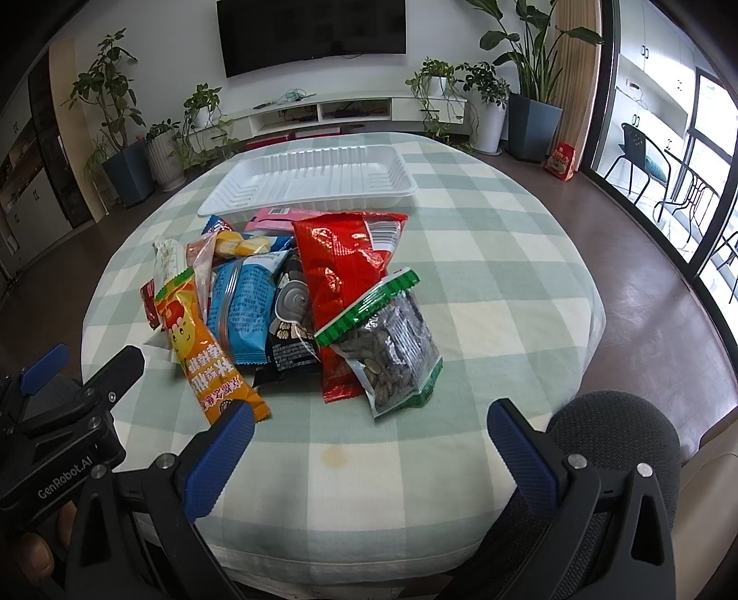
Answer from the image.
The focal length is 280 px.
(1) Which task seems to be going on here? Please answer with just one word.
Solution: Sorting
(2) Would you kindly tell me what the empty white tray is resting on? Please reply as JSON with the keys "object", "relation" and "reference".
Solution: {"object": "white tray", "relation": "on", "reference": "table"}
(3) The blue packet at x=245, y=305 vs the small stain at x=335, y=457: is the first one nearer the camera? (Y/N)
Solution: N
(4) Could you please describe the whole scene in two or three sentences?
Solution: A table with a pale green and white checked cloth stands in a living room, holding a pile of colourful packets and an empty white plastic tray. Black gripper jaws with blue pads reach in from the bottom of the view. Behind the table are potted plants, a low white cabinet and a wall-mounted television, with glass doors to the right.
